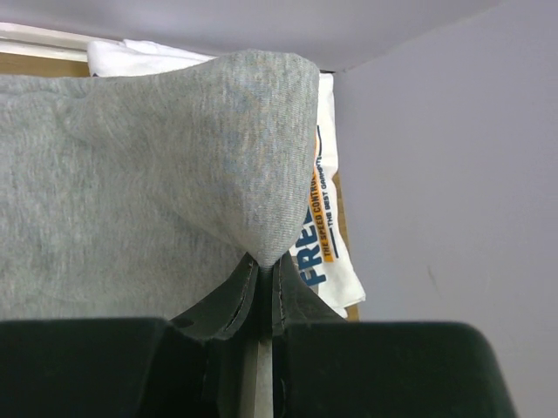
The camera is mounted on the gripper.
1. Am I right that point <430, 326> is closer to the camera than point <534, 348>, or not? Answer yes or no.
yes
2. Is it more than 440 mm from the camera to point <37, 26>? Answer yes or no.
no
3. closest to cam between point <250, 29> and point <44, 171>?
point <44, 171>
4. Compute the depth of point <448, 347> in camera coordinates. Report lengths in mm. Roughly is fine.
32 mm
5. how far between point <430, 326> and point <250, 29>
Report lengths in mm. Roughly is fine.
289 mm
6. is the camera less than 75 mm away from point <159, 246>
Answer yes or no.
no
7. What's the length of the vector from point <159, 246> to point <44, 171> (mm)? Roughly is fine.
77 mm
